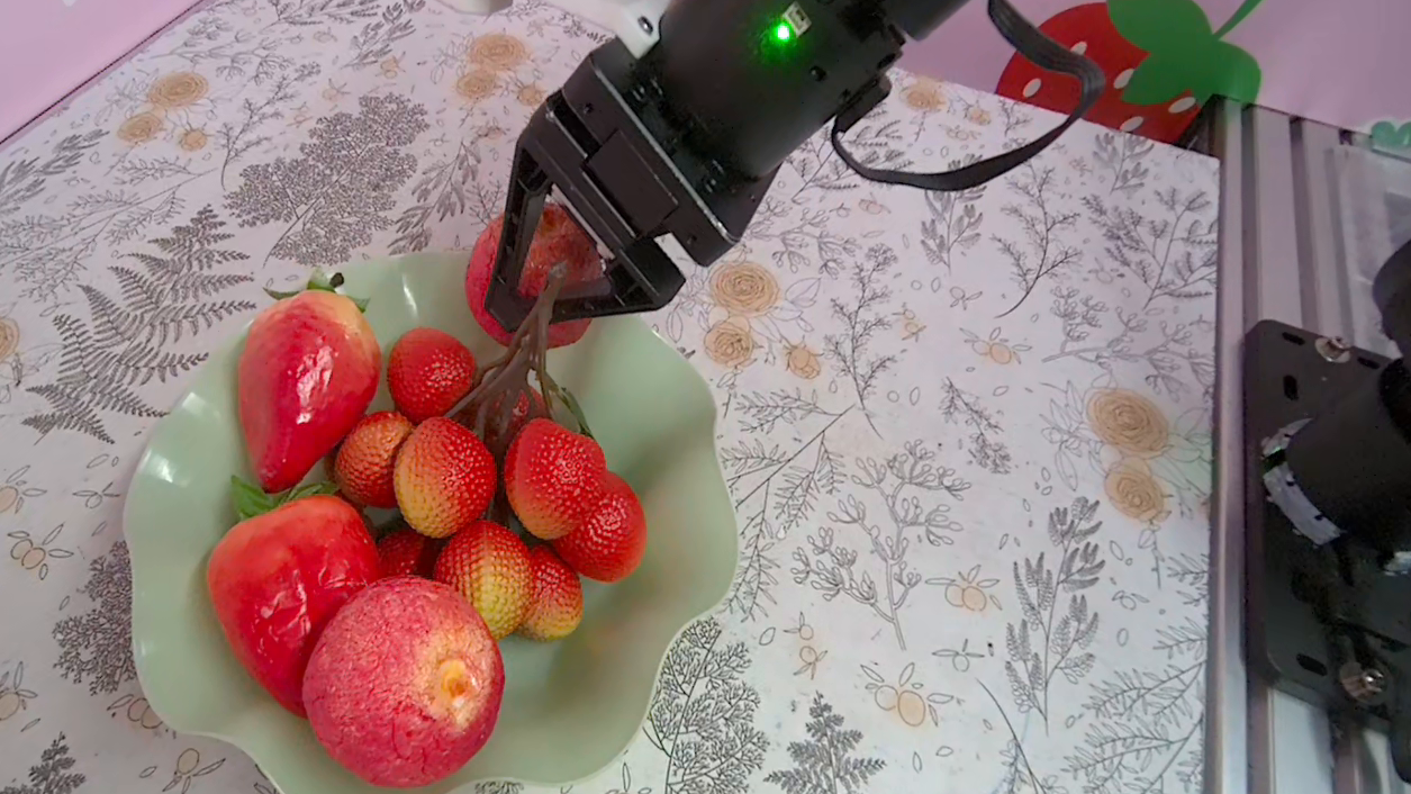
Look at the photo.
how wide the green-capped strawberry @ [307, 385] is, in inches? Around 2.5 inches across.
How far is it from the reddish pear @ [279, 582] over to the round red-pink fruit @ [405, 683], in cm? ~6.9 centimeters
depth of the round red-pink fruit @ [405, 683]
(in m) Maybe 0.207 meters.
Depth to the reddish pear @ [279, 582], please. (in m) About 0.249 meters from the camera.
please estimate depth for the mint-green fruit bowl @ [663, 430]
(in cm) It's about 31.3 centimeters away.
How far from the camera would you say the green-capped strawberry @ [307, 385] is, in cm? Roughly 28.5 centimeters from the viewpoint.
